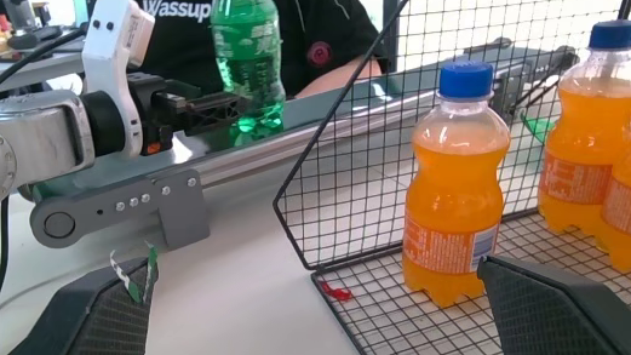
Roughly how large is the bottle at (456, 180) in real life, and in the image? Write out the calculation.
Actual size ≈ 15.9 cm
Endpoints: (444, 306), (468, 62)
Size in pixels = √((468 − 444)² + (306 − 62)²) = 245 px
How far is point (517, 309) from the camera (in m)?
0.086
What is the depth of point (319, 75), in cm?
93.5
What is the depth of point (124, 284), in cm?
8.2
